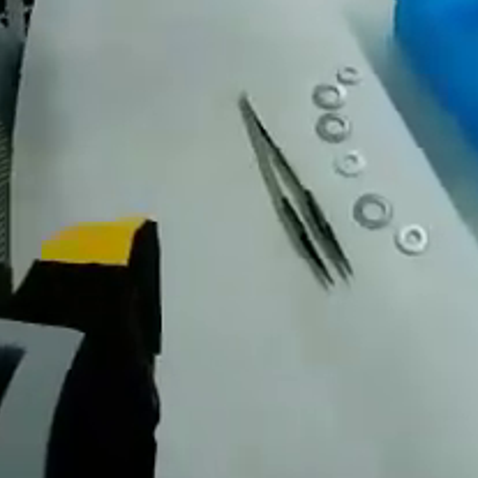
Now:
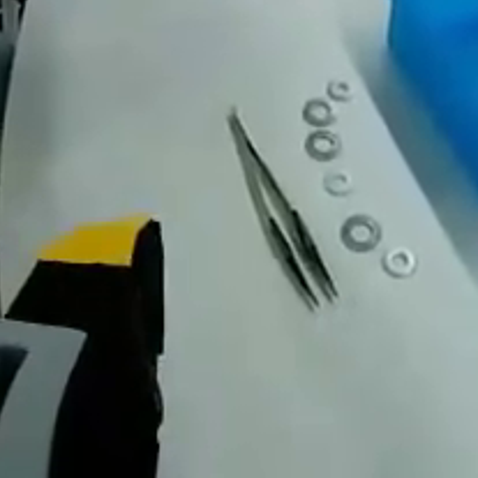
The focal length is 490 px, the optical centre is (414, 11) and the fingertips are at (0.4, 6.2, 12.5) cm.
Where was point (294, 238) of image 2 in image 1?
[307, 217]
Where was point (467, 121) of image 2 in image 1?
[475, 101]
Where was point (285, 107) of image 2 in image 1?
[294, 91]
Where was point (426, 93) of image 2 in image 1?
[433, 76]
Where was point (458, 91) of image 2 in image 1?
[465, 73]
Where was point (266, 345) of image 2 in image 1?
[278, 325]
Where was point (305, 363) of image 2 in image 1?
[316, 343]
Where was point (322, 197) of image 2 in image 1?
[334, 177]
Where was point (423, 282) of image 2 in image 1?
[435, 259]
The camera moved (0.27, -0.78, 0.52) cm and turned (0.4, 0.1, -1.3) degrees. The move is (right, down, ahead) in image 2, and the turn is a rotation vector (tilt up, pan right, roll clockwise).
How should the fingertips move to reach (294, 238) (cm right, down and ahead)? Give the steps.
In image 1: (307, 217)
Lens distortion: too large to triangulate
Depth: about 20.9 cm
Right of the camera: about -5.7 cm
Down from the camera: about 10.7 cm
From the fingertips = (right, down, depth) - fingertips = (-5.7, 10.7, 20.9) - (0.4, 6.2, 12.5) = (-6.1, 4.5, 8.4) cm
Would closing now pinch that exact spot? no
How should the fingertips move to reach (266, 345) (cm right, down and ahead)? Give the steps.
In image 1: (278, 325)
Lens distortion: too large to triangulate
Depth: about 16.4 cm
Right of the camera: about -6.2 cm
Down from the camera: about 14.0 cm
From the fingertips = (right, down, depth) - fingertips = (-6.2, 14.0, 16.4) - (0.4, 6.2, 12.5) = (-6.6, 7.8, 3.9) cm
Would closing now pinch that exact spot? no
